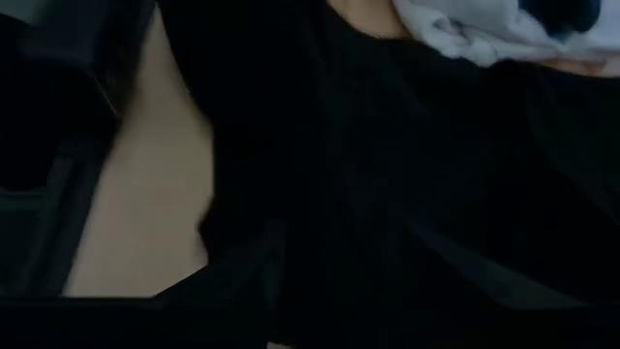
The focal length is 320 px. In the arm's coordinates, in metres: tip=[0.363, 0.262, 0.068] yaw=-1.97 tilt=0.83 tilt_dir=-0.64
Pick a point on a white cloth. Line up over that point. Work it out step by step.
White cloth: pixel (480, 30)
Spot straight below the gripper: (297, 263)
Offset right in the picture ≈ 0.171 m
Offset up in the picture ≈ 0.224 m
Picture right, in the arm's axes = (cos(yaw), sin(yaw)) = (cos(-1.97), sin(-1.97)) = (-0.389, -0.921)
Picture up, in the arm's axes = (-sin(yaw), cos(yaw)) = (0.921, -0.389)
Move = offset right × picture right + offset up × picture up = 0.171 × (-0.389, -0.921) + 0.224 × (0.921, -0.389) = (0.140, -0.245) m
Target = tip + move = (0.363, 0.262) + (0.140, -0.245) = (0.503, 0.017) m
Length of the move = √(0.140² + (-0.245)²) = 0.282 m
Lined up before moving (within 0.02 m)? 0.282 ≥ 0.02, so no
